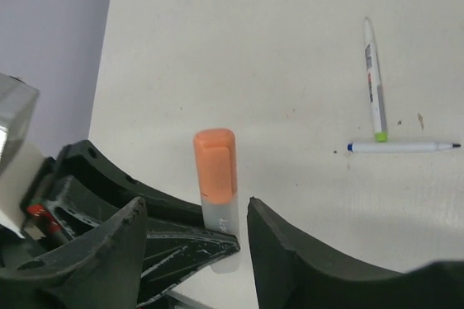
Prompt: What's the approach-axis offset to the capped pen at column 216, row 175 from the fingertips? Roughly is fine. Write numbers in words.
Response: thirty-four millimetres

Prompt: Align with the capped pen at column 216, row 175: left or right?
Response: right

